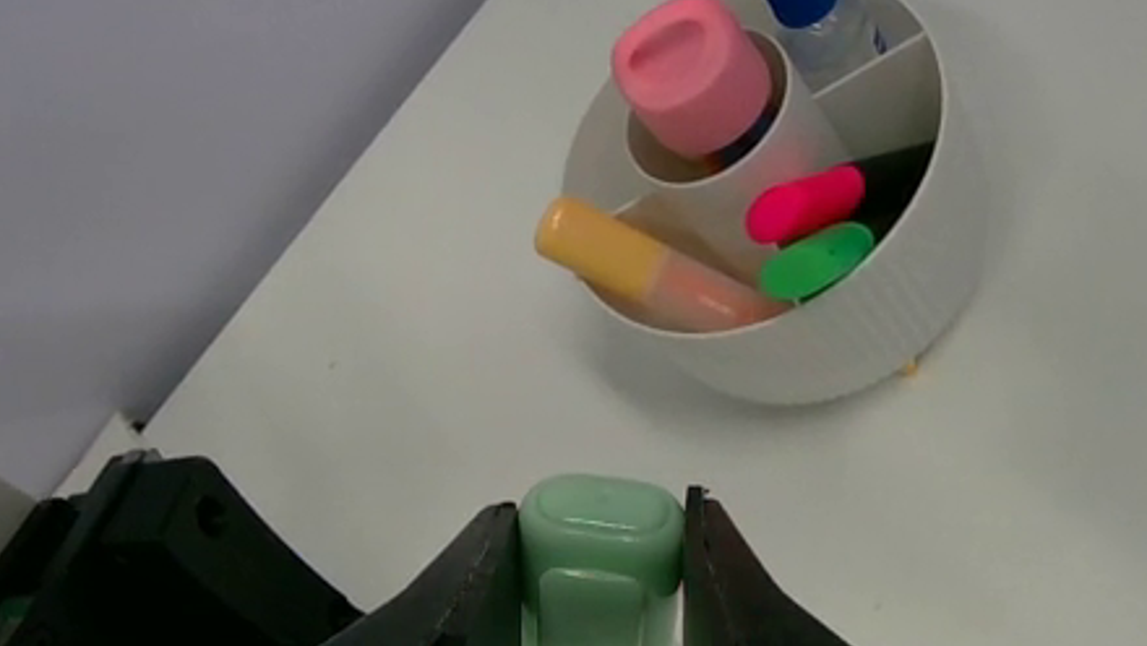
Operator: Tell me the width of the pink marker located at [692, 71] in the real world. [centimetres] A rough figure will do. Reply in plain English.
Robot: I'd put it at 4 cm.
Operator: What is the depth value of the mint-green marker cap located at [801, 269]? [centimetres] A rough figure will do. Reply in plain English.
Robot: The camera is 31 cm from the mint-green marker cap located at [801, 269].
